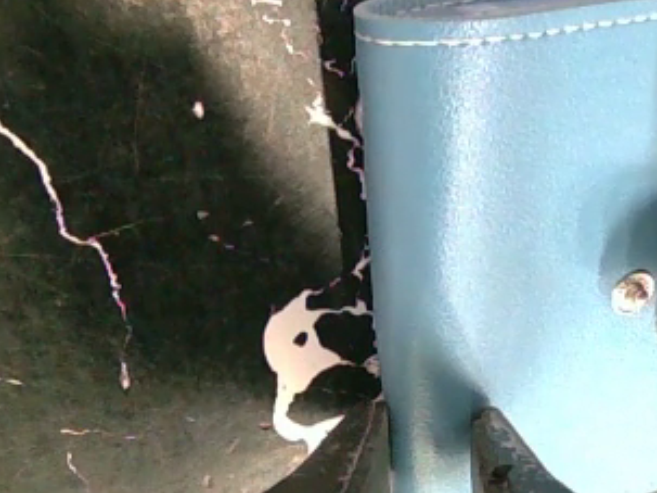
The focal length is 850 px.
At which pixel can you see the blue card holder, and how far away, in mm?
[562,196], 128 mm

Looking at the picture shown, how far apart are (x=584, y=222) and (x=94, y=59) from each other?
0.075 metres

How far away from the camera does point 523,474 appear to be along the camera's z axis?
0.340 feet

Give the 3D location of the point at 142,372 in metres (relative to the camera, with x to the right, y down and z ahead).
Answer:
(-0.029, 0.020, 0.136)

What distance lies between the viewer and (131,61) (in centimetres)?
12.0

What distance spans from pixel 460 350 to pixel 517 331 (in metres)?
0.010

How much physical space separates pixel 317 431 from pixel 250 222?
0.042m

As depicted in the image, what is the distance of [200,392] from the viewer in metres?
0.141

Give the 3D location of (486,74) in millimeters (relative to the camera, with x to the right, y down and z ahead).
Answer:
(22, -23, 115)

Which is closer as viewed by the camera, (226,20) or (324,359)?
(226,20)

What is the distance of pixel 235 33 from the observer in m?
0.123

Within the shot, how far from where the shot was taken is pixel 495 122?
0.119 m

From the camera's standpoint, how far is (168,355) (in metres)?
0.137

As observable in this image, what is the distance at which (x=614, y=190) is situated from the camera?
131 mm

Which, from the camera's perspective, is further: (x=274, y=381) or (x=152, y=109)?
(x=274, y=381)

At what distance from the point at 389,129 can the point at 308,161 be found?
0.019 meters

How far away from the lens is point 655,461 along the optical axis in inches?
6.44
